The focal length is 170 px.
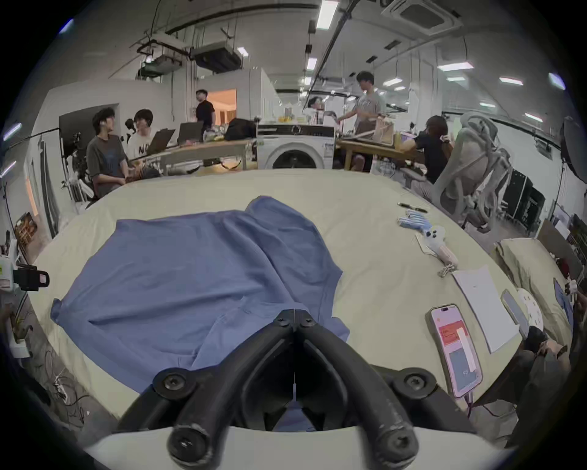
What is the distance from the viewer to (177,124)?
13.525 ft

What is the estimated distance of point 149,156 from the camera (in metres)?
0.915

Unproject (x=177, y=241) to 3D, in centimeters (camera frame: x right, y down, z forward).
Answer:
(-27.0, 1.4, 34.7)

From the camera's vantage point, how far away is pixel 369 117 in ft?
5.452

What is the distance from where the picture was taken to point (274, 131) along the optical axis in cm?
112.3

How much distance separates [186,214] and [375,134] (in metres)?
1.412

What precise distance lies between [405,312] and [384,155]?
4.604 feet

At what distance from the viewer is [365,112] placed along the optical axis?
5.467ft

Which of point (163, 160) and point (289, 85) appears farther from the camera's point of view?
point (289, 85)

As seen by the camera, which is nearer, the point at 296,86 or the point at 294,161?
the point at 294,161

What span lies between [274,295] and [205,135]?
149.3 cm

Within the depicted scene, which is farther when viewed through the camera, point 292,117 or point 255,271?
point 292,117

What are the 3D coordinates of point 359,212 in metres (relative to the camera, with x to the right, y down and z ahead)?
(0.200, -0.068, 0.499)

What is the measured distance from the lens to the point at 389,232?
16.25 inches

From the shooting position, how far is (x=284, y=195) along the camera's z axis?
59.3 cm

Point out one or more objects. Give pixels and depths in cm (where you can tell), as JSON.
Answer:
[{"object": "phone", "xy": [456, 349]}, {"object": "pen", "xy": [413, 208], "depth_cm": 56.1}, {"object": "white controller", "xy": [436, 237], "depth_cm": 34.6}]

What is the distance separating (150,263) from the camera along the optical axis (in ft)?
0.936

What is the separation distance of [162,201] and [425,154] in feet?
5.591
